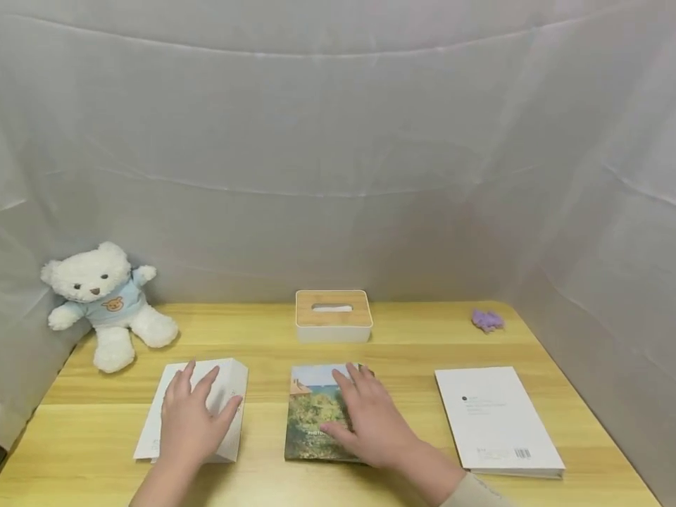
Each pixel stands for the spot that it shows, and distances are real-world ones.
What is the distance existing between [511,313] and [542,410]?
26.5 cm

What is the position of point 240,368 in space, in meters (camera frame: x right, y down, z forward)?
(-0.192, 0.248, 0.637)

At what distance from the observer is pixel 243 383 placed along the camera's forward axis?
625mm

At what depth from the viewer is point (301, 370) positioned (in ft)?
2.18

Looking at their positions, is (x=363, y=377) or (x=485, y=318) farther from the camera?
(x=485, y=318)

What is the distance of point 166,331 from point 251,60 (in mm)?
585

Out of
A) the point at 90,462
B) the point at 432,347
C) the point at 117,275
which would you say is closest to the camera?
the point at 90,462

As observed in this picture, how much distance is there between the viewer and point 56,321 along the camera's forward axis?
0.59 metres

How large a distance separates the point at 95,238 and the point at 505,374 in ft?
2.76

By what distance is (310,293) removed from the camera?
2.577ft

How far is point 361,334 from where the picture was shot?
74.5cm

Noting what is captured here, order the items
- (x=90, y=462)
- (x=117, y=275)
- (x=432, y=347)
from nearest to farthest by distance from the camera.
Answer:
(x=90, y=462) < (x=117, y=275) < (x=432, y=347)

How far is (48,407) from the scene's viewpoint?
549 mm

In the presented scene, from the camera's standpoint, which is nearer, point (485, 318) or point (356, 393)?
point (356, 393)

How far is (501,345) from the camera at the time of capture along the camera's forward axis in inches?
30.75

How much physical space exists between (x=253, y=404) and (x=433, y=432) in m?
0.33

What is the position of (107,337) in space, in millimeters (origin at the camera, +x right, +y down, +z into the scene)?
(-476, 191, 640)

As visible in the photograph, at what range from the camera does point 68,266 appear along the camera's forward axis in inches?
22.95

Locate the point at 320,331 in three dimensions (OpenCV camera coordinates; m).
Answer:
(-0.039, 0.188, 0.731)

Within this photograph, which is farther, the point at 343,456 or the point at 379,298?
the point at 379,298

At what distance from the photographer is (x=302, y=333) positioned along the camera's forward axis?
0.72 m

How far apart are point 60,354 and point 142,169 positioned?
1.508 ft

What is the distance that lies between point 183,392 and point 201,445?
8.5cm
